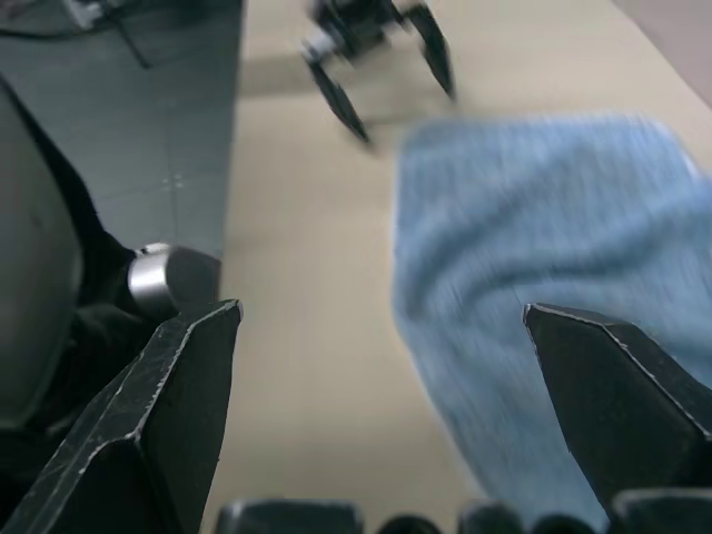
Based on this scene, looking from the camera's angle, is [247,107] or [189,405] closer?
[189,405]

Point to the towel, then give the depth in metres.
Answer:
(557, 255), 0.263 metres

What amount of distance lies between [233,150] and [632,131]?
0.30m

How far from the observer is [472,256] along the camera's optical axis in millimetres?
268

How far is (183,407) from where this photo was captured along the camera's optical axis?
67 millimetres

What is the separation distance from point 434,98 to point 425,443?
10.70 inches

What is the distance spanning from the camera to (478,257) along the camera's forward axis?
26.8 centimetres

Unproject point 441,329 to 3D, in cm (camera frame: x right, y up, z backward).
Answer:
(5.0, -3.6, -24.6)

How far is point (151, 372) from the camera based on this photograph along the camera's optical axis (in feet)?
0.21

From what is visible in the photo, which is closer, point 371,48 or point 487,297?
point 487,297

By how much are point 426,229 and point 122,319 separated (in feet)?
0.86

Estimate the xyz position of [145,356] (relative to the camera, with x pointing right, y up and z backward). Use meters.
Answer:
(-0.032, -0.014, -0.068)

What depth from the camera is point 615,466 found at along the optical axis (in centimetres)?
7.2

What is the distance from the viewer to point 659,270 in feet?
0.83

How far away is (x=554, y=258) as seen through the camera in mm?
262

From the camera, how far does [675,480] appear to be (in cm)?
6.0

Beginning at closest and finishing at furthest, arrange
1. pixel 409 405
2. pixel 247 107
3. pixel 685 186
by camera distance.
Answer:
pixel 409 405, pixel 685 186, pixel 247 107
